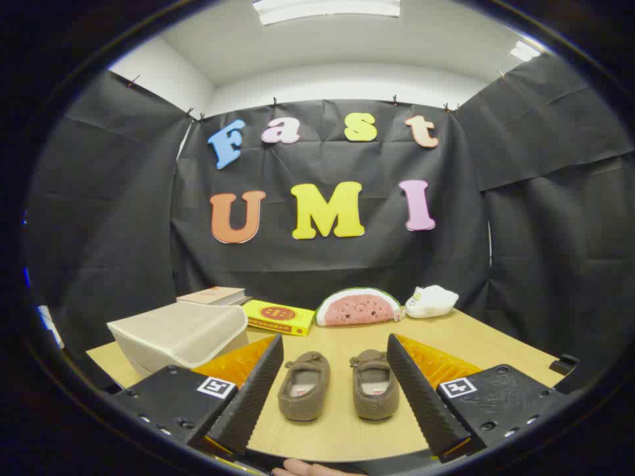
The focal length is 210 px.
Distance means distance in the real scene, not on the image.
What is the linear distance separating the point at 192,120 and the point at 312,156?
121.8 centimetres

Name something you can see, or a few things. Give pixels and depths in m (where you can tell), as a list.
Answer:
- storage box (181, 336)
- yellow box (279, 317): 0.667 m
- small white plush (431, 301): 0.633 m
- watermelon-slice pouch (358, 308): 0.675 m
- book (212, 295): 0.721 m

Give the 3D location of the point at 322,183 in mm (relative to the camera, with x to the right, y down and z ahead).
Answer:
(21, -326, 1082)

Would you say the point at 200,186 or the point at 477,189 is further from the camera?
the point at 200,186

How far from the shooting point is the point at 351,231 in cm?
103.4

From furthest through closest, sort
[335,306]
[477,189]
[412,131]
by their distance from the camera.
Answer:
[412,131] > [477,189] > [335,306]

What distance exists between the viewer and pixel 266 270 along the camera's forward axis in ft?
3.462

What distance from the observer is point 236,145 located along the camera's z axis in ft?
3.923

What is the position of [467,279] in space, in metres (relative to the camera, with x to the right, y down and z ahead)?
(0.782, 0.251, 0.902)

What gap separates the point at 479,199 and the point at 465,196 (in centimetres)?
10.1

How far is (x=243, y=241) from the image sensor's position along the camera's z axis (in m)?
1.091

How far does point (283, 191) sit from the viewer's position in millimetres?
1107

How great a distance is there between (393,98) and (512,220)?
1164 mm

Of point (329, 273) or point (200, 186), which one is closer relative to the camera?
point (329, 273)

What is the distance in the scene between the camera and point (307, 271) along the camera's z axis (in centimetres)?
103.4

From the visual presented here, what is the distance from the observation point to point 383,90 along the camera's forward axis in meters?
1.109

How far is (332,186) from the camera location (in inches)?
42.30

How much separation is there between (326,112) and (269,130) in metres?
0.380
